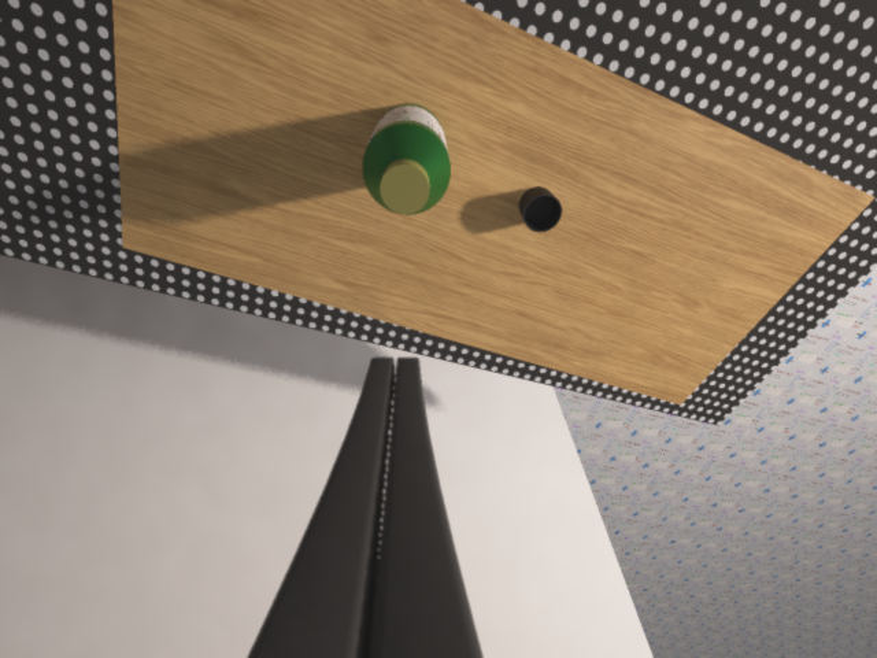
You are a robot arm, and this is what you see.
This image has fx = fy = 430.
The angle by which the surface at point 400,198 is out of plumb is 90°.
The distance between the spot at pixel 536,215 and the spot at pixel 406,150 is 18.2 centimeters.
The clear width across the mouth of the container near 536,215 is 3.3 centimeters.
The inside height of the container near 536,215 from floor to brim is 2.4 centimeters.
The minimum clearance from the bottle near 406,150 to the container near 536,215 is 8.2 centimeters.
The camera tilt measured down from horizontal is 55°.
